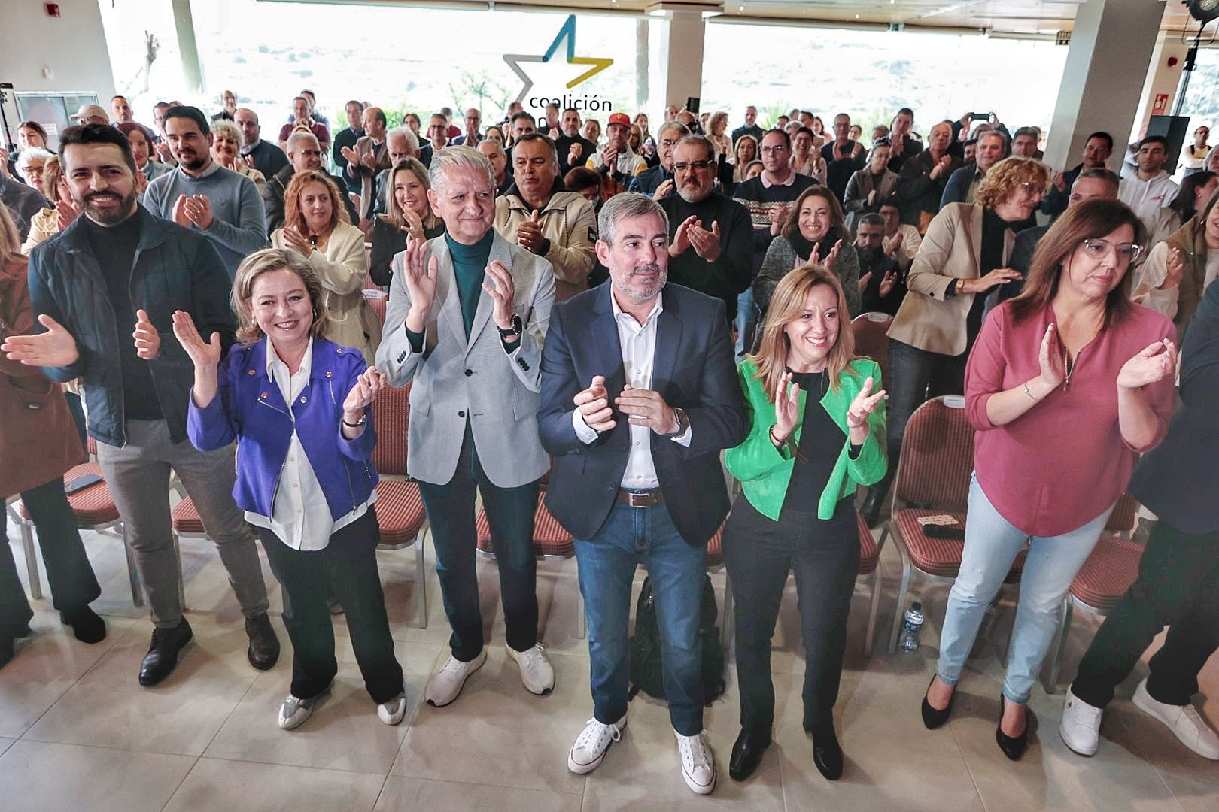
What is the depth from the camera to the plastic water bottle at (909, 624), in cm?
279.9
